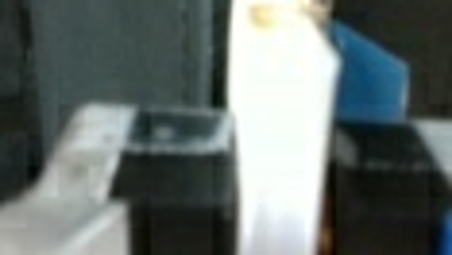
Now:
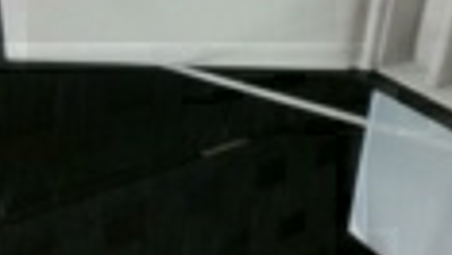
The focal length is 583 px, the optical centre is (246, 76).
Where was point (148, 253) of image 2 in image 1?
out of view
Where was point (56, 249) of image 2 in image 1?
out of view
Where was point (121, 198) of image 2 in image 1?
out of view
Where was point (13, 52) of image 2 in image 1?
out of view
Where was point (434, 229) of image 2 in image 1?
out of view
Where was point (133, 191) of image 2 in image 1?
out of view
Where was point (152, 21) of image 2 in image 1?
out of view
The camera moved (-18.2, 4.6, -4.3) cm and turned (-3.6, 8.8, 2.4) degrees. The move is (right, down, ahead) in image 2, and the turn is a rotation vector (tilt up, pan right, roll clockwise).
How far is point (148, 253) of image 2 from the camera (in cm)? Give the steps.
In image 1: out of view, so can't triangulate
Depth ≈ 50.1 cm
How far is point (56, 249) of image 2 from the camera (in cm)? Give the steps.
In image 1: out of view, so can't triangulate
Depth ≈ 44.1 cm
